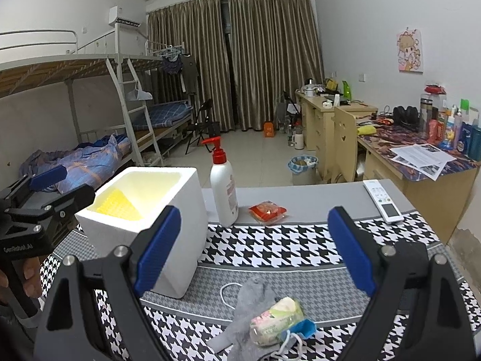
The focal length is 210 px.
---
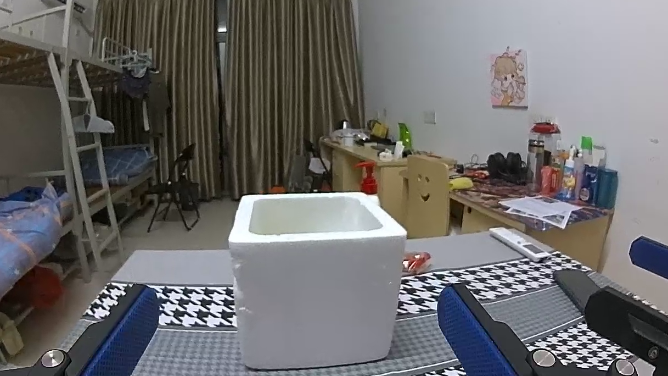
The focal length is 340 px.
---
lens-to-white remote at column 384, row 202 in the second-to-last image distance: 42.6 cm
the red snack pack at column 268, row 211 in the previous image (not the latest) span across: 6.8 cm
